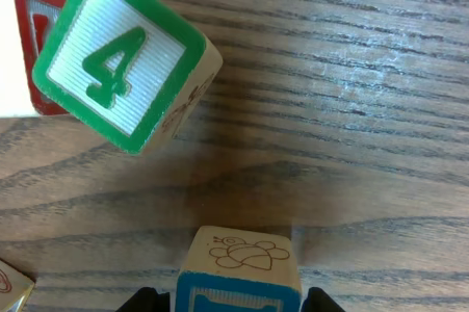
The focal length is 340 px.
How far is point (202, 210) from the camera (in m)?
0.108
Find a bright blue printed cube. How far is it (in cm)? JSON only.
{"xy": [238, 280], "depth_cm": 7.9}
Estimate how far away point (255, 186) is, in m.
0.105
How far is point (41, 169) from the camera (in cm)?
11.2
